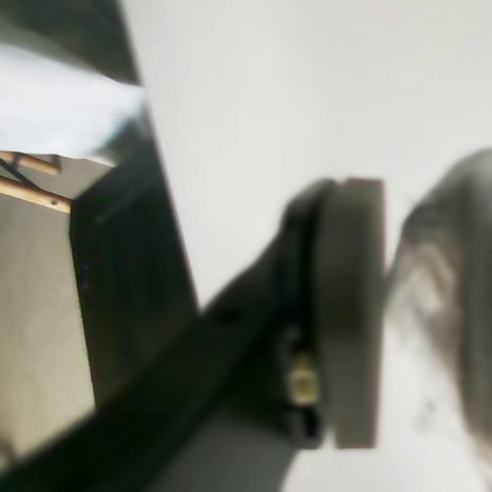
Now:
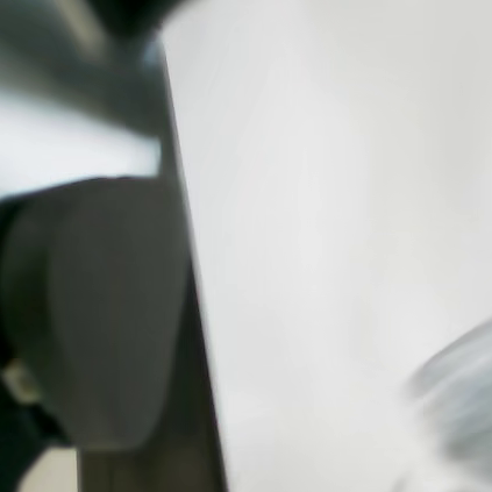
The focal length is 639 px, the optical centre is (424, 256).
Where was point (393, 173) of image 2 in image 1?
[404, 23]
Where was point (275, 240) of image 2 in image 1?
[265, 125]
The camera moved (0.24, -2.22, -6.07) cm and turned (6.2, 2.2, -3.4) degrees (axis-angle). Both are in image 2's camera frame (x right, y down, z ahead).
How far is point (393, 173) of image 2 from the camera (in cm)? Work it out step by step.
Same point in image 1: (404, 23)
Lens distortion: small
Without the rotation = (404, 23) rotated by (-6.2, -2.2, 3.4) degrees = (392, 97)
Parallax in y = 97 - 173 = -76 px
Pixels from centre = 97 - 256 = -159 px
Depth = (focal length * move down - pixels from centre * move ahead) / parallax = (639 * (-2.22) - (-159) * (-6.07)) / (-76) = (-1418.58 - 965.13) / (-76) = -2383.71 / (-76) = 31.4 cm
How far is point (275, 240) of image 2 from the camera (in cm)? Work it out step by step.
Same point in image 1: (265, 125)
Lens distortion: small
Without the rotation = (265, 125) rotated by (-6.2, -2.2, 3.4) degrees = (248, 185)
Parallax in y = 185 - 240 = -55 px
Pixels from centre = 185 - 256 = -71 px
Depth = (focal length * move down - pixels from centre * move ahead) / parallax = (639 * (-2.22) - (-71) * (-6.07)) / (-55) = (-1418.58 - 430.97) / (-55) = -1849.55 / (-55) = 33.6 cm
